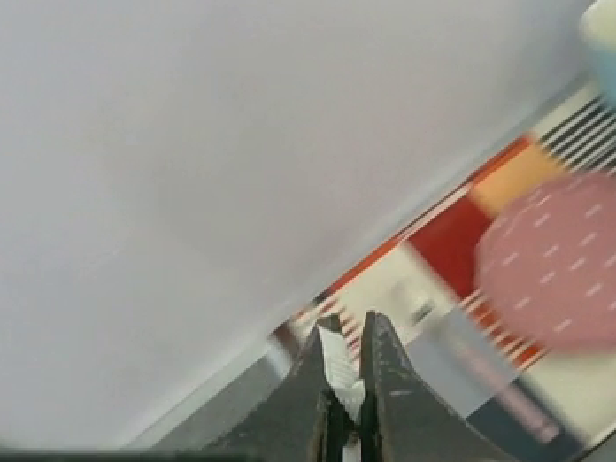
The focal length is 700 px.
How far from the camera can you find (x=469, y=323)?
2.165 ft

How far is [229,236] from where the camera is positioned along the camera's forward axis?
0.673 m

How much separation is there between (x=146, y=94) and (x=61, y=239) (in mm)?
141

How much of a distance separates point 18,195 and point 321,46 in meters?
0.274

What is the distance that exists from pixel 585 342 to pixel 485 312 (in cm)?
9.9

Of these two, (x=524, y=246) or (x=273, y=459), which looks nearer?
(x=273, y=459)

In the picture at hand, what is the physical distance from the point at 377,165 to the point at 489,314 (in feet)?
0.621

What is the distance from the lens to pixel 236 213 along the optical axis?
0.661 metres

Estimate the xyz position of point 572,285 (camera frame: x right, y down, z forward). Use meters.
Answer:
(0.247, 0.051, 0.629)

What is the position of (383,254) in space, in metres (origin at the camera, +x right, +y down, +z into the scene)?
(0.081, 0.025, 0.743)

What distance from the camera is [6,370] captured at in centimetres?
63.3

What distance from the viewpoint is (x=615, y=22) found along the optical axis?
676 mm

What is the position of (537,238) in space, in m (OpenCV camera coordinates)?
(0.227, 0.007, 0.672)

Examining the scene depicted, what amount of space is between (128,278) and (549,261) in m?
0.395

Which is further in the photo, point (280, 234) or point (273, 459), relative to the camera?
point (280, 234)

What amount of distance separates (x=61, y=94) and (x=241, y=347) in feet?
1.124

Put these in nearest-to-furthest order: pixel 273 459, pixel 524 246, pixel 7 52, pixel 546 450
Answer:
pixel 273 459, pixel 7 52, pixel 546 450, pixel 524 246

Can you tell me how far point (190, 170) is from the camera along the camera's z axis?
61.1 cm

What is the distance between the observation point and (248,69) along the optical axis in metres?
0.584

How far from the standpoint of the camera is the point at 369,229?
30.01 inches

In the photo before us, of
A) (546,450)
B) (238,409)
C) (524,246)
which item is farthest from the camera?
(238,409)

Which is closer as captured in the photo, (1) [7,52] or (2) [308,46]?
(1) [7,52]

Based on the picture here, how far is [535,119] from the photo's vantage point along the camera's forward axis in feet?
2.510
